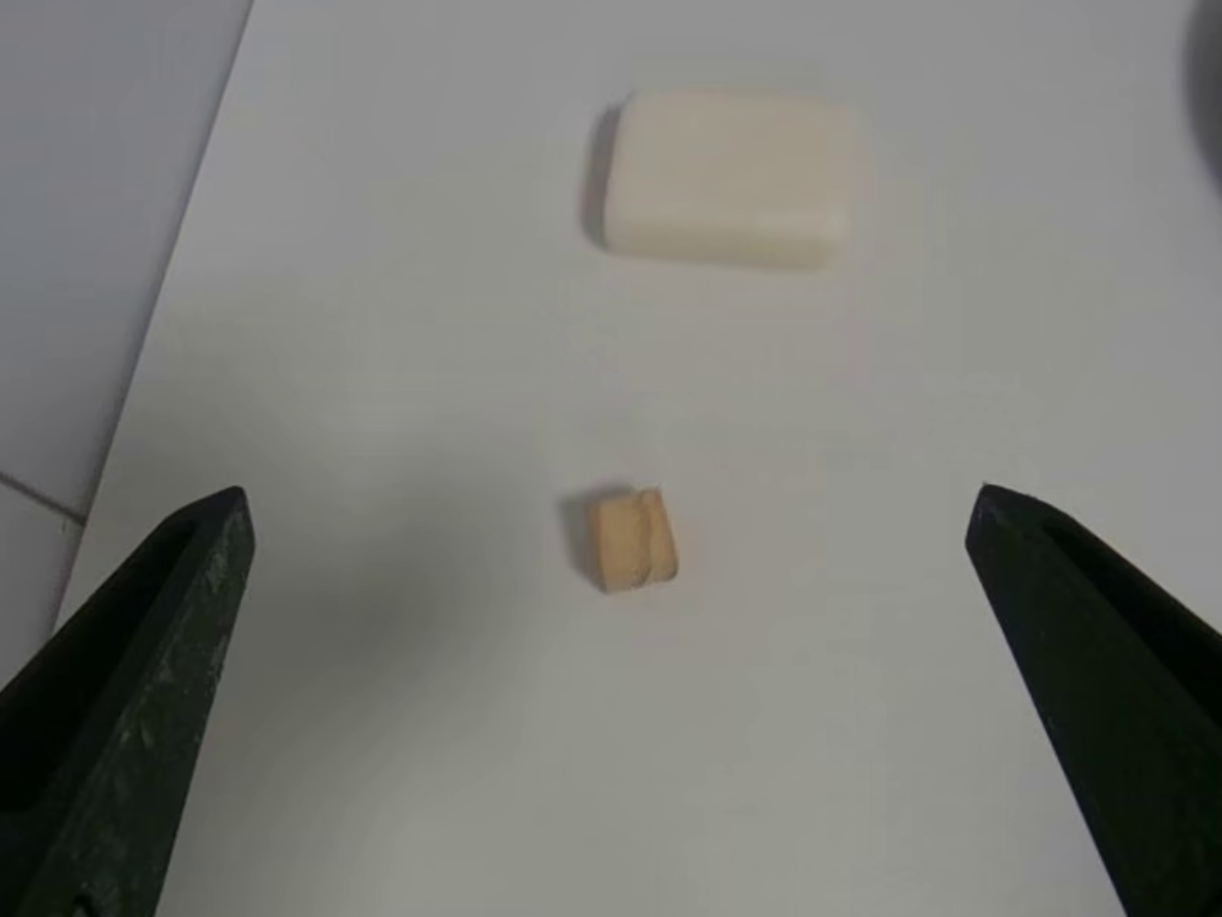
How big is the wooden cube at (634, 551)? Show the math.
Actual size ≈ 3.0 cm
Endpoints: (621, 495), (642, 585)
Size in the image = √((642 - 621)² + (585 - 495)²) = 92 px
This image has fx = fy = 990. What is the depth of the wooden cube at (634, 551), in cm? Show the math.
Depth = focal length · actual size / size in the image = 990 · 3.0 / 92 = 32.3 cm
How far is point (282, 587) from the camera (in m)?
0.35
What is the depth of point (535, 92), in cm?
39.3
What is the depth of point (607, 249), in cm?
36.9
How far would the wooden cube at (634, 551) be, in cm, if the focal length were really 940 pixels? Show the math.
Depth = focal length · actual size / size in the image = 940 · 3.0 / 92 = 30.7 cm
